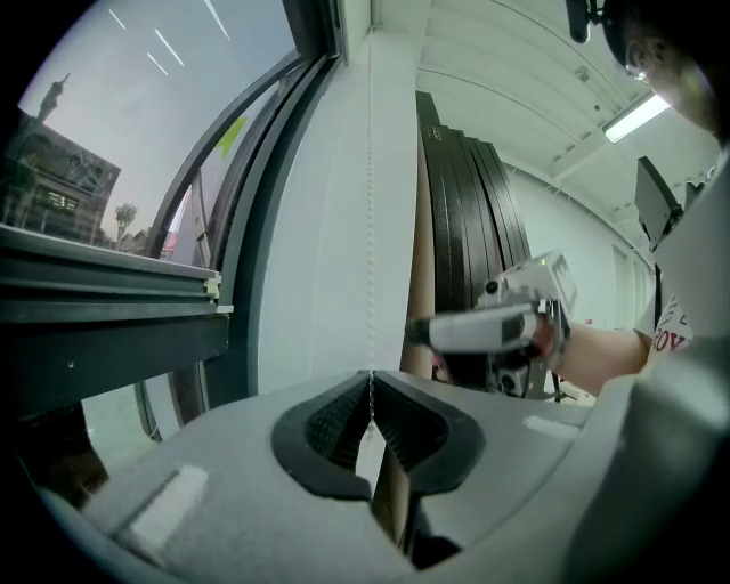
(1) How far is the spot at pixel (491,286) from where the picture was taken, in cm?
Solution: 17.5 cm, roughly.
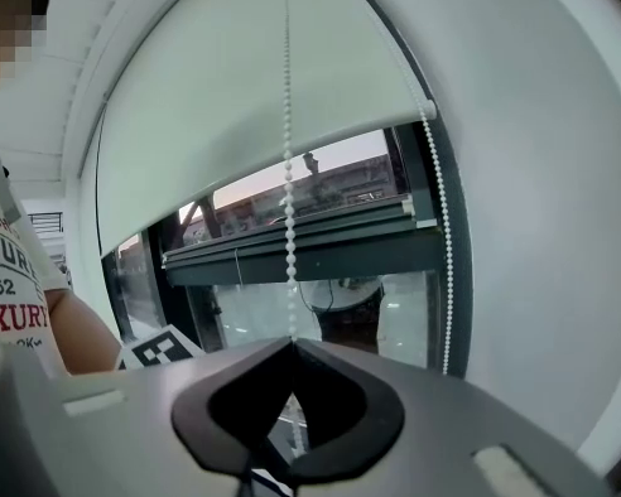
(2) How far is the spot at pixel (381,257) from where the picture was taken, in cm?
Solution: 33.3 cm, roughly.
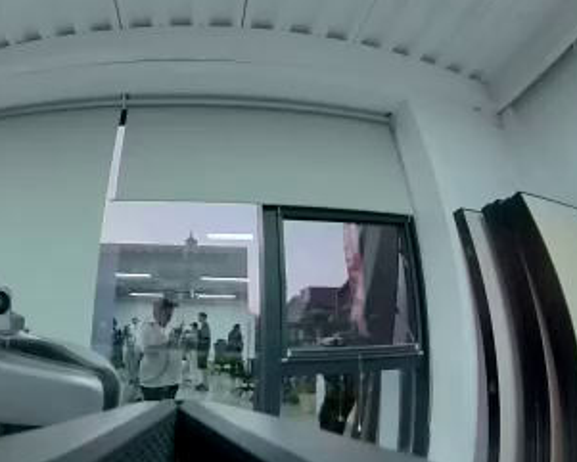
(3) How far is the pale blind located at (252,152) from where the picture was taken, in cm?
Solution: 159.1 cm, roughly.
